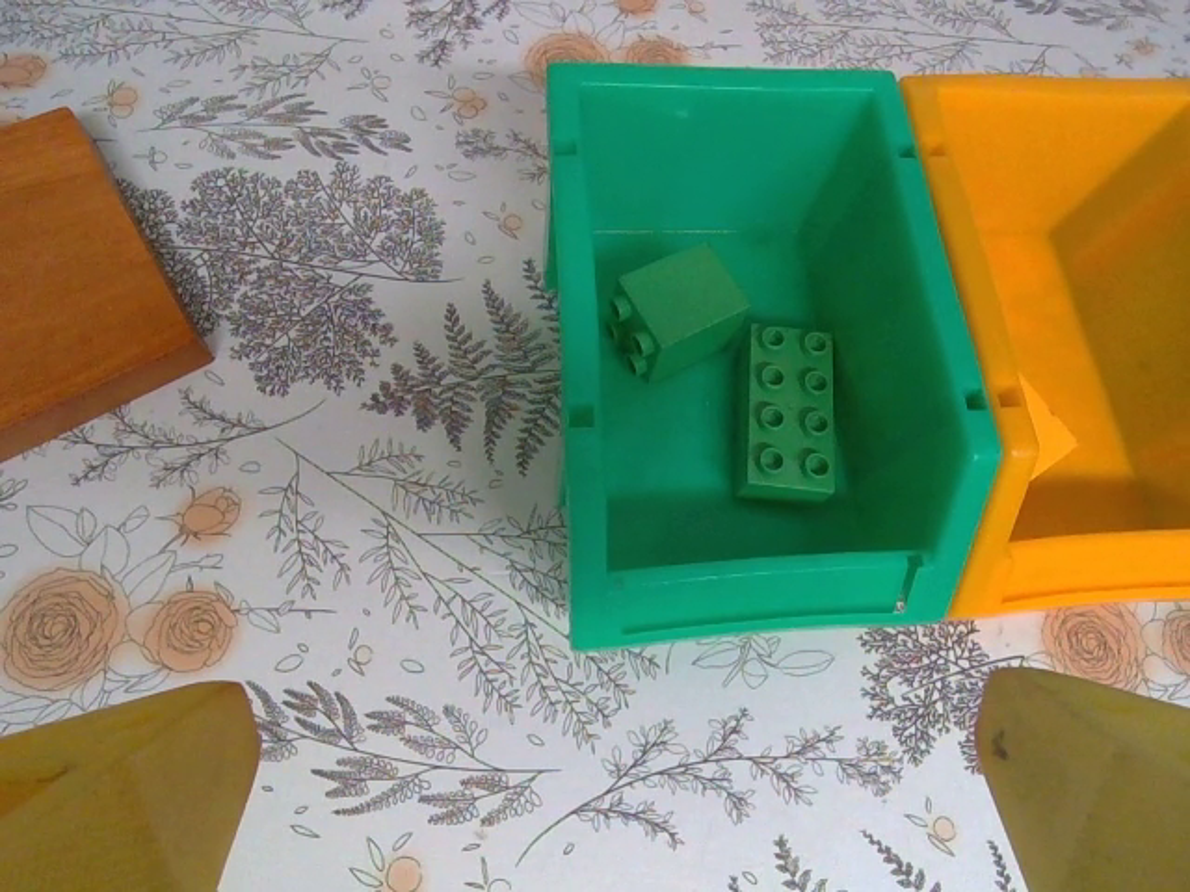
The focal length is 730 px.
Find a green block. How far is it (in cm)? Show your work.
Location: (787, 459)
Edges: (786, 327), (786, 498)
Span in the image = 498 − 327 = 171 px
True span ≈ 6.5 cm
Distance from the camera = focal length × true span / span in the image = 730 × 6.5 / 171 = 27.7 cm
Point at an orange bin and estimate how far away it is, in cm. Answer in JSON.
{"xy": [1060, 177], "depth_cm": 28.7}
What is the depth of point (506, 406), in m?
0.275
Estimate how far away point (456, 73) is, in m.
0.329
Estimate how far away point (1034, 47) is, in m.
0.372
